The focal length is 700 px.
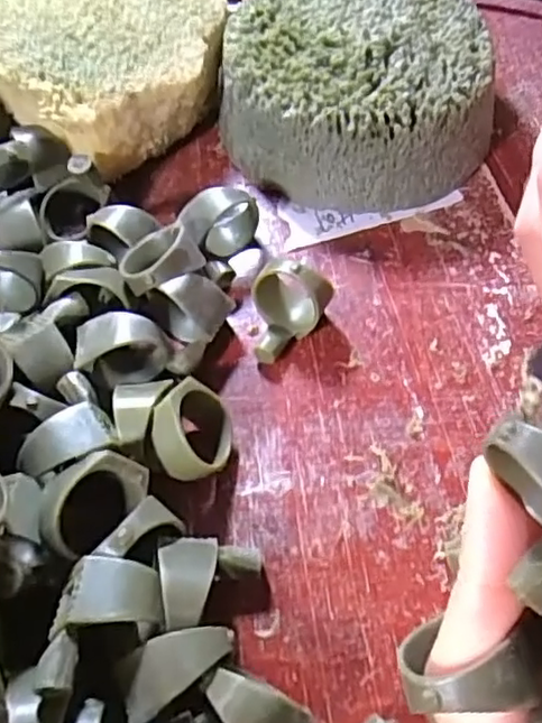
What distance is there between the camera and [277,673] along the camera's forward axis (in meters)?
0.190

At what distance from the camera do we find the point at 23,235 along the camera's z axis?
0.787ft

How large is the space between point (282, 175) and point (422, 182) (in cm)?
5.2

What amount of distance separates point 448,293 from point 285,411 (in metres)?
0.073

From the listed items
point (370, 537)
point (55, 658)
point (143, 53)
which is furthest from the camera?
point (143, 53)

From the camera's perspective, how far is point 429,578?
0.648 feet

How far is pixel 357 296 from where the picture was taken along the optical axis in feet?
0.797

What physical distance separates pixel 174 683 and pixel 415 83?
0.194m

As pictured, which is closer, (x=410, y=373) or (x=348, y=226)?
(x=410, y=373)

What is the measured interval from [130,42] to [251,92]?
50 millimetres

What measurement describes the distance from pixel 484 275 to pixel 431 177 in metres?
0.042

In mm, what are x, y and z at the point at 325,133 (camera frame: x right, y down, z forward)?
(19, -79, 234)

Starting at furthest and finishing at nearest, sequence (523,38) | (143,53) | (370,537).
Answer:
(523,38) > (143,53) > (370,537)

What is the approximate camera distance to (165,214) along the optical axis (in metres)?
0.266

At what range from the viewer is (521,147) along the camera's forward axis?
271 mm

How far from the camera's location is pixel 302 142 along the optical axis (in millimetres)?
240

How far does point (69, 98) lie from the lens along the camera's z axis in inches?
9.50

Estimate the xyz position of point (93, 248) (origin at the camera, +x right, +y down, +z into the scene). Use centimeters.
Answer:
(-5.7, -3.7, 23.1)

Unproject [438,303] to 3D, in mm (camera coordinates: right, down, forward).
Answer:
(59, -21, 240)

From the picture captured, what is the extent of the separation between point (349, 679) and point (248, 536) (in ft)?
0.149

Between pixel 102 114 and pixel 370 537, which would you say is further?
pixel 102 114

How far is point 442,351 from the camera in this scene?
0.231 m
